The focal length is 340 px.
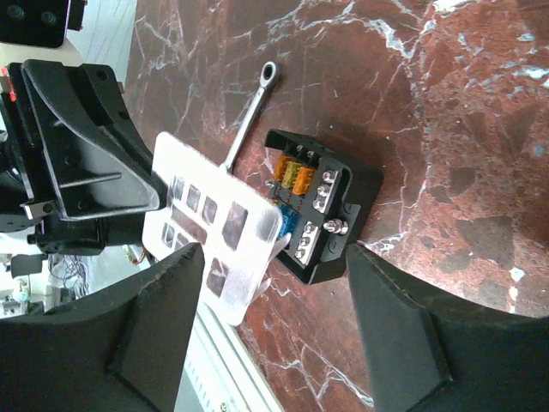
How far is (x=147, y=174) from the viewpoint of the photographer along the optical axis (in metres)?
0.198

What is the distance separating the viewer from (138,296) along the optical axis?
0.278ft

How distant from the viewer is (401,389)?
0.276 feet

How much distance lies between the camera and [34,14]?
211mm

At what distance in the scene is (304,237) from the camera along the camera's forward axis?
0.231 m

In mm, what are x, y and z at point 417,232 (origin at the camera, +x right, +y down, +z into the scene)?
(82, 14, 196)

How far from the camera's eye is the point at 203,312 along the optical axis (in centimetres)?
39.6

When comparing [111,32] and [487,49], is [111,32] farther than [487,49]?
Yes

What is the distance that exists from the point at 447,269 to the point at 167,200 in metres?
0.161

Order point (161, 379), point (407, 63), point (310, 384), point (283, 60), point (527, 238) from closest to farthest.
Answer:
1. point (161, 379)
2. point (527, 238)
3. point (407, 63)
4. point (310, 384)
5. point (283, 60)

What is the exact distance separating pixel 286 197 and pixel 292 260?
46 mm

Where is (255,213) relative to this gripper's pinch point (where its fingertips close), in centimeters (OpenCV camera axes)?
(-0.4, -1.6, 0.4)

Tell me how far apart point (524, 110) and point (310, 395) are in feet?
0.786

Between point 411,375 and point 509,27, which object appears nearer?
point 411,375

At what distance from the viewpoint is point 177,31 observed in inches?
17.77

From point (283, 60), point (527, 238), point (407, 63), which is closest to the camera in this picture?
point (527, 238)

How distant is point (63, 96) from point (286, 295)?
21.5cm

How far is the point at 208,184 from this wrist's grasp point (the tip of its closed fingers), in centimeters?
4.5

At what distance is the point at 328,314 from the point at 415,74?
171 millimetres

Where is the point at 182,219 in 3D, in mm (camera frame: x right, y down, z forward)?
(-52, 6, 186)

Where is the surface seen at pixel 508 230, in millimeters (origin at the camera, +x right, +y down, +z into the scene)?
(111, 10, 160)

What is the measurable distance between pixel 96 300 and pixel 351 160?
0.168m

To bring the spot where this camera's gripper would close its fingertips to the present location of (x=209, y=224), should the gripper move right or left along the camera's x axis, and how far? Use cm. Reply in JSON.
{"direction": "left", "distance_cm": 2.9}

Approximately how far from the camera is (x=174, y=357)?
0.108m

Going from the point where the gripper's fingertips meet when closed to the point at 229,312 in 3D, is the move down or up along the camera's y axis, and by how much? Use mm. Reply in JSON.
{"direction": "down", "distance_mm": 37}

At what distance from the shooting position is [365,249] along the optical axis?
0.134 metres
